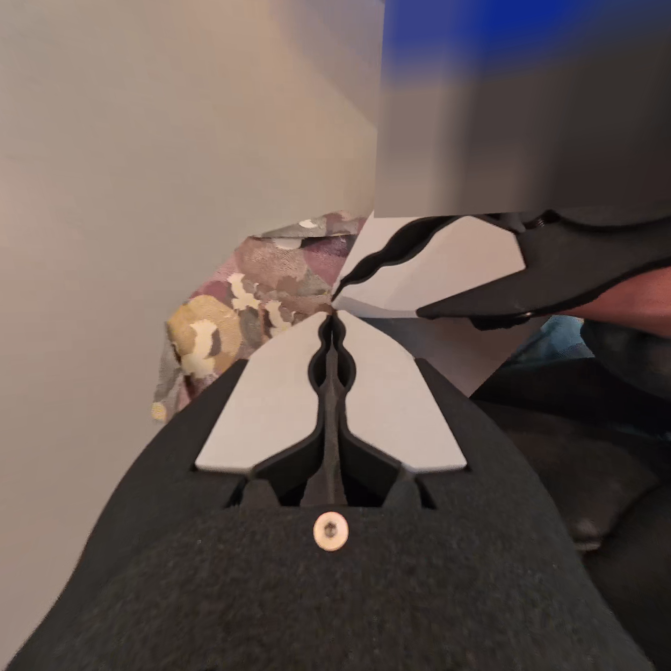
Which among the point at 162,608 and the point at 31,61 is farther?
the point at 31,61

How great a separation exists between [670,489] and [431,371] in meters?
0.16

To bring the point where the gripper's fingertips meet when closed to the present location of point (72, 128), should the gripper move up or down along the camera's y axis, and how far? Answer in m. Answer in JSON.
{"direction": "up", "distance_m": 0.117}

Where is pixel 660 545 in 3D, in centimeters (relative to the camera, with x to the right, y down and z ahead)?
(14.5, 9.4, 12.6)

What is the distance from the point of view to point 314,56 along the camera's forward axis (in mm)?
207

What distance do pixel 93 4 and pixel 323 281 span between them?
25.7 centimetres

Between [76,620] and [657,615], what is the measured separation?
0.20m

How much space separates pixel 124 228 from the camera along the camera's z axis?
162mm

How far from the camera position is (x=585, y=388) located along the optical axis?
0.22 m

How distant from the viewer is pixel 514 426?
7.55 inches

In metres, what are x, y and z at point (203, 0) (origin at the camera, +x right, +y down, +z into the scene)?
(-0.097, -0.247, 0.207)

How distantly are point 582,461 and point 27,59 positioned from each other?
1.400ft

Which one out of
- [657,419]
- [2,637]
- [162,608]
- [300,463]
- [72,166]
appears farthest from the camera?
[657,419]

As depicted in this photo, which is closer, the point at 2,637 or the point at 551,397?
the point at 2,637

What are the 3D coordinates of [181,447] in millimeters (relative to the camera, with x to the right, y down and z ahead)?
(-37, 27, 67)

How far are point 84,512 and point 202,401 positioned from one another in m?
0.11

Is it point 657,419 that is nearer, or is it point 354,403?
point 354,403

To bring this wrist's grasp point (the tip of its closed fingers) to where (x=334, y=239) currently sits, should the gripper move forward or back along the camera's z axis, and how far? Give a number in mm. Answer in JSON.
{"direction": "forward", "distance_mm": 32}

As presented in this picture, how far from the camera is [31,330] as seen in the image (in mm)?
145

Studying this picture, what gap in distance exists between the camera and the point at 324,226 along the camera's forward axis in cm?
16.9

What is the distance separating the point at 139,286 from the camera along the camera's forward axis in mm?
156

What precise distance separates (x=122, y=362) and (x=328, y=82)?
0.23m

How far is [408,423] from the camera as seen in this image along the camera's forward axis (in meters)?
0.07

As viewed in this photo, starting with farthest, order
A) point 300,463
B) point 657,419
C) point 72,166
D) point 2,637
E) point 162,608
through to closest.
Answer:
point 657,419 → point 72,166 → point 2,637 → point 300,463 → point 162,608

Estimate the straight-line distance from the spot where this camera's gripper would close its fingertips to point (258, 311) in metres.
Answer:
0.04

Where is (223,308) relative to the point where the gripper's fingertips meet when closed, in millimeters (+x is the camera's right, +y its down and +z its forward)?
(-62, -6, 15)

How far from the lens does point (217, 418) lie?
0.07 m
